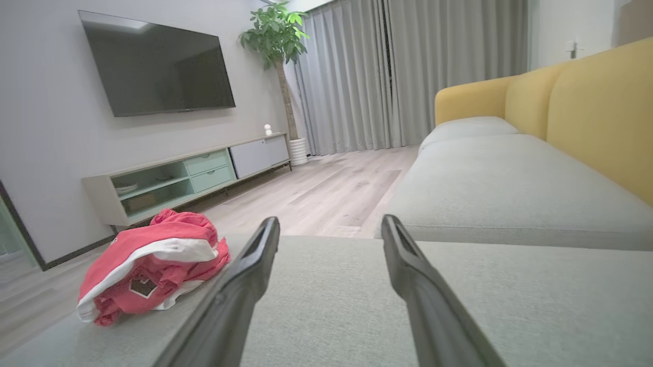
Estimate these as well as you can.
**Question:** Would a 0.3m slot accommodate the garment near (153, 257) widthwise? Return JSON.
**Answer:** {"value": true}

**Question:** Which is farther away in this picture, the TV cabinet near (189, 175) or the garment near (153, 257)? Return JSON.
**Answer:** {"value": "TV cabinet"}

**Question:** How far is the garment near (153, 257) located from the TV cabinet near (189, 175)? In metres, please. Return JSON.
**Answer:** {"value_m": 1.919}

